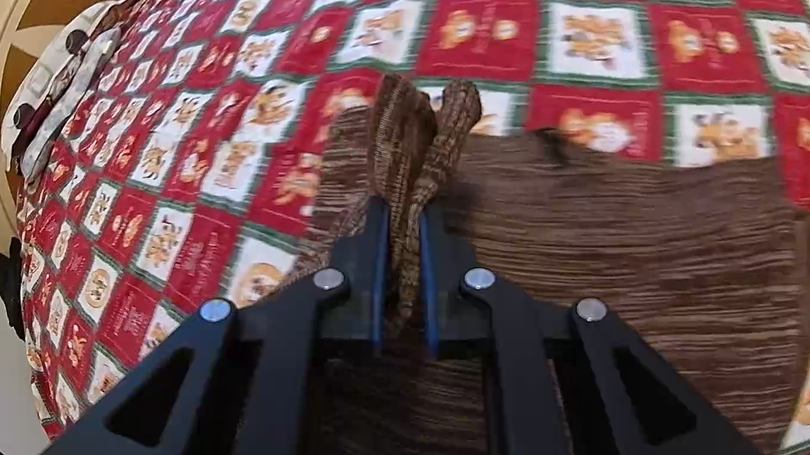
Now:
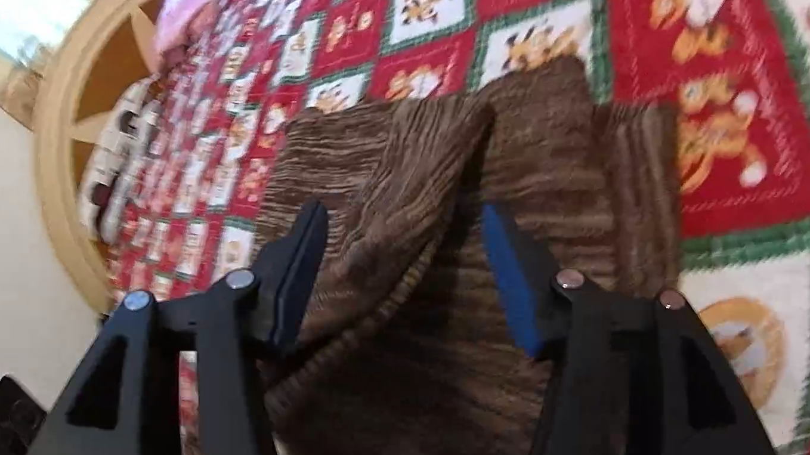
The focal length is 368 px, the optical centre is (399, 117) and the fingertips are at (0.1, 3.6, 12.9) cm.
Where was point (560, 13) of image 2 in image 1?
[740, 110]
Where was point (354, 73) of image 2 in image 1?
[496, 89]
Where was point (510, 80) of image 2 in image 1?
[741, 167]
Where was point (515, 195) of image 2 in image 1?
[756, 267]
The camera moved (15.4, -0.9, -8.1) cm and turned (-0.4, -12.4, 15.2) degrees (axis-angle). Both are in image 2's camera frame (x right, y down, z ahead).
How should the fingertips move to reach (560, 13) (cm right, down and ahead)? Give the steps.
In image 1: (740, 110)
Lens distortion: too large to triangulate
Estimated depth ≈ 19.3 cm
Right of the camera ≈ 9.4 cm
Down from the camera ≈ -6.1 cm
From the fingertips = (right, down, depth) − fingertips = (9.4, -6.1, 19.3) − (0.1, 3.6, 12.9) = (9.3, -9.7, 6.4) cm
If I closed now, would that point be between the fingertips? no
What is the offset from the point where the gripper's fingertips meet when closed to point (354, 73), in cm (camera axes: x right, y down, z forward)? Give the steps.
In image 1: (496, 89)
Lens distortion: small
With the camera's turn undone = (496, 89) rotated by (0.4, 12.4, -15.2) degrees = (574, 46)
Disparity in x = 574 − 354 = 220 px
Pixels from centre = 574 − 399 = 175 px
Depth = (focal length × move right − pixels from centre × move ahead) / disparity = (368 × 15.4 − 175 × (-8.1)) / 220 = (5667.2 − (-1417.5)) / 220 = 7084.7 / 220 = 32.2 cm
Right of the camera = (x − centre x) × depth / focal length = (354 − 399) × 32.2 / 368 = -3.9 cm
Down from the camera = (y − centre y) × depth / focal length = (73 − 117) × 32.2 / 368 = -3.9 cm
From the fingertips = (right, down, depth) − fingertips = (-3.9, -3.9, 32.2) − (0.1, 3.6, 12.9) = (-4.0, -7.5, 19.3) cm
If I closed now, would that point be between the fingertips? no
